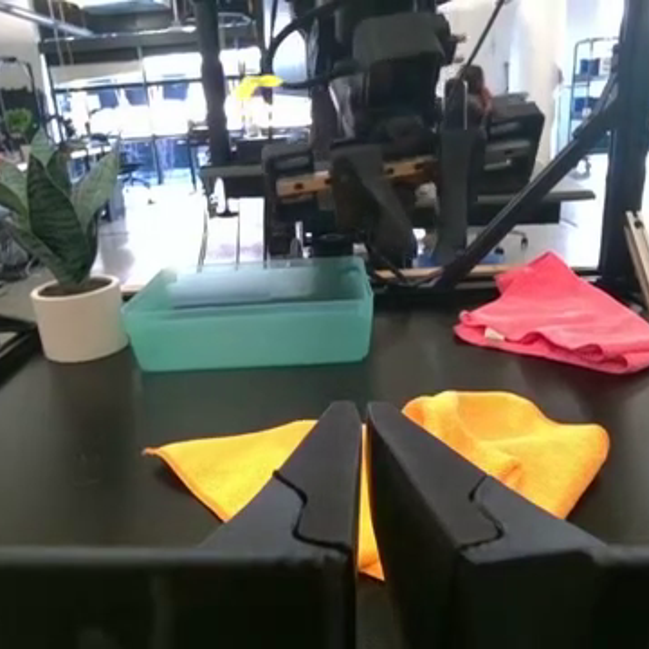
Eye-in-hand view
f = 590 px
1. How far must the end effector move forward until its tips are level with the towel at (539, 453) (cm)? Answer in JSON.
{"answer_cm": 24.4}
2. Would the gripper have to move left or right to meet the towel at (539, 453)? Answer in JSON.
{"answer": "right"}
